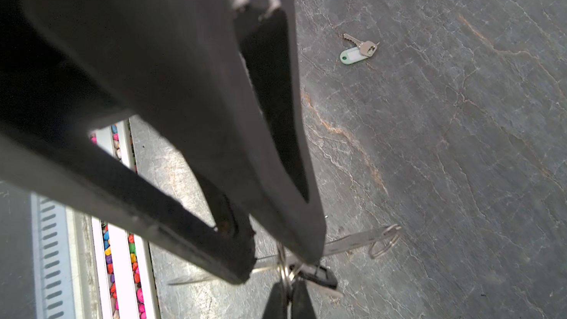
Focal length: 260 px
The distance from the fingertips to the silver key is 36.7 cm.
